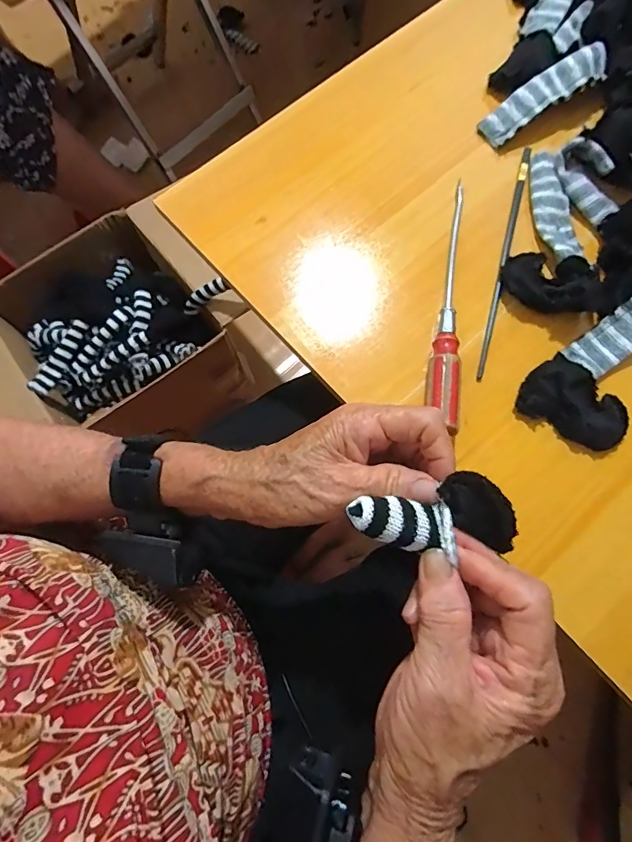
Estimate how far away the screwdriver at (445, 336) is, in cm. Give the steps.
Edge pixels: (458, 182), (453, 437)
Physical span parallel to the image plane ≈ 21.1 cm
Span in the image = √((458 - 453)² + (437 - 182)²) = 255 px
Focal length ≈ 440 px
Depth = focal length · physical span / span in the image = 440 · 21.1 / 255 = 36.4 cm
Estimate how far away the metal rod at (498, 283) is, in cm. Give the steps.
Edge pixels: (529, 148), (476, 382)
Physical span parallel to the image plane ≈ 20.8 cm
Span in the image = √((529 - 476)² + (382 - 148)²) = 240 px
Depth = focal length · physical span / span in the image = 440 · 20.8 / 240 = 38.1 cm
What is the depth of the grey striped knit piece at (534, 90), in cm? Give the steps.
Edge pixels: (481, 136), (606, 53)
Physical span parallel to the image plane ≈ 14.0 cm
Span in the image = √((606 - 481)² + (136 - 53)²) = 150 px
Depth = focal length · physical span / span in the image = 440 · 14.0 / 150 = 41.1 cm
